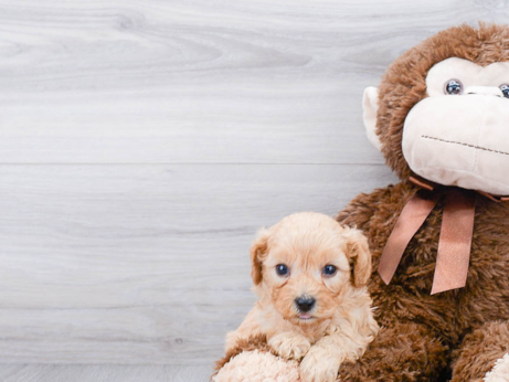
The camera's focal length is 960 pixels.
measured depth of the puppy at pixel column 307, row 296 = 0.972 m
farther one between the surface at column 114, row 312 and the brown satin bow = the surface at column 114, row 312
the stuffed monkey toy/the surface at column 28, row 359 closer to camera = the stuffed monkey toy
3D distance between the puppy at pixel column 307, row 296 and the surface at column 114, row 312 = 0.417 m
Distance (the stuffed monkey toy at pixel column 469, row 260, the brown satin bow at pixel column 448, row 233) = 0.039 m
farther from camera (the surface at column 388, row 130 vs the surface at column 86, row 247) = the surface at column 86, row 247
3D distance between the surface at column 28, row 359 and the surface at column 86, row 247 = 0.175 m
